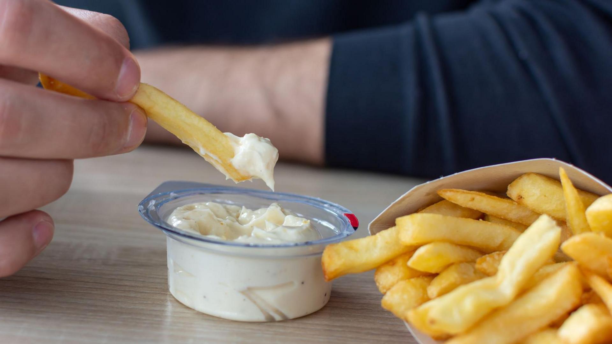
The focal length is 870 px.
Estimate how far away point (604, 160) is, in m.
0.451
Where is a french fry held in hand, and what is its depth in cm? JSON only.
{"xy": [175, 123], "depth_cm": 27.3}
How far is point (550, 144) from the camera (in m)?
0.456
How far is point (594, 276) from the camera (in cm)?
24.0
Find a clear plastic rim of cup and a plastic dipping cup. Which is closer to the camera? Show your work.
Clear plastic rim of cup: at (314, 202), depth ≈ 31.3 cm
Plastic dipping cup: at (246, 264), depth ≈ 26.5 cm
Compare the depths: 26.5 < 31.3
Answer: plastic dipping cup
